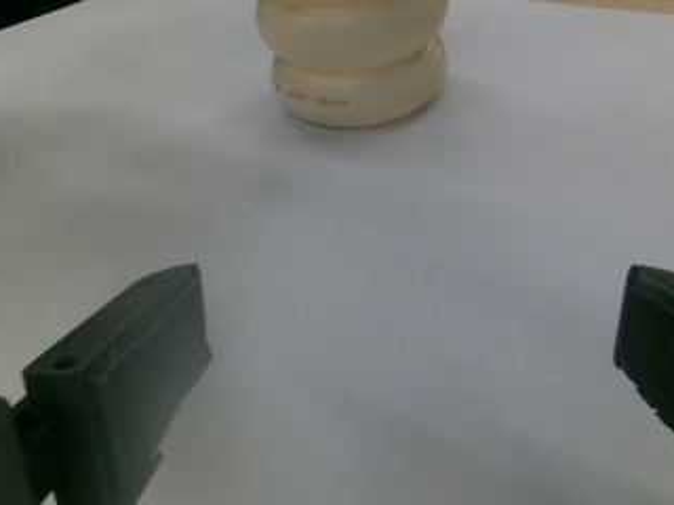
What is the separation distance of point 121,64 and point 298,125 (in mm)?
204

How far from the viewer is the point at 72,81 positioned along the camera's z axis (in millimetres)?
365

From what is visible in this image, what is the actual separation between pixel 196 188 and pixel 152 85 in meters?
0.149

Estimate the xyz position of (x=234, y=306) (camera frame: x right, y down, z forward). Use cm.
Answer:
(-3.8, 2.0, 17.4)

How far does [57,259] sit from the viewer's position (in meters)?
0.210

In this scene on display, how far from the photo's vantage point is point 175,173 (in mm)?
247

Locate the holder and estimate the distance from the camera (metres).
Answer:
(357, 57), 0.219 metres

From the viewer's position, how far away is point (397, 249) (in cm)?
18.2

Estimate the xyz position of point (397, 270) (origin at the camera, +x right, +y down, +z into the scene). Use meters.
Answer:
(0.023, 0.007, 0.174)

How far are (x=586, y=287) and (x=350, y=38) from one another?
0.149 meters

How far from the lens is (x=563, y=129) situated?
22.5 cm

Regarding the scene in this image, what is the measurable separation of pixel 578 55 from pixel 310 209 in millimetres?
209

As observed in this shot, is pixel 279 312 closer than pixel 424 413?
No

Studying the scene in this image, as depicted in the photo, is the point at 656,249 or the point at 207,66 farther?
the point at 207,66

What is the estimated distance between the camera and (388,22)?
0.211 m

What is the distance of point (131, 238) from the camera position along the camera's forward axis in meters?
0.213

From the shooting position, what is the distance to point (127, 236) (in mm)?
214

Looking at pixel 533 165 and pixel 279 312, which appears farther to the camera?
pixel 533 165
